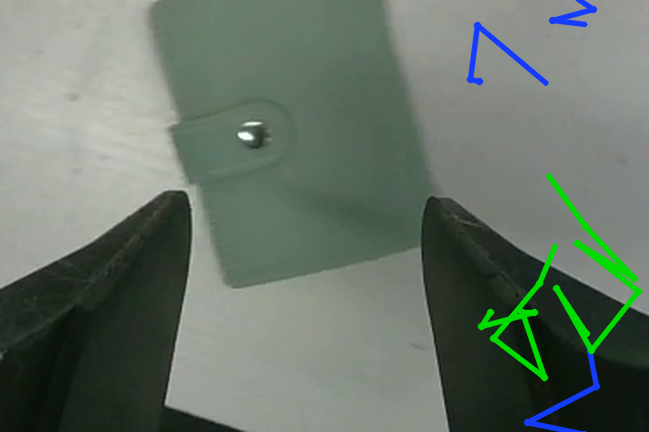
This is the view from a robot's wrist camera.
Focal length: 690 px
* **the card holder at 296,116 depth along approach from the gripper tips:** 7.9 cm
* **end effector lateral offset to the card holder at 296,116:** 0.5 cm left
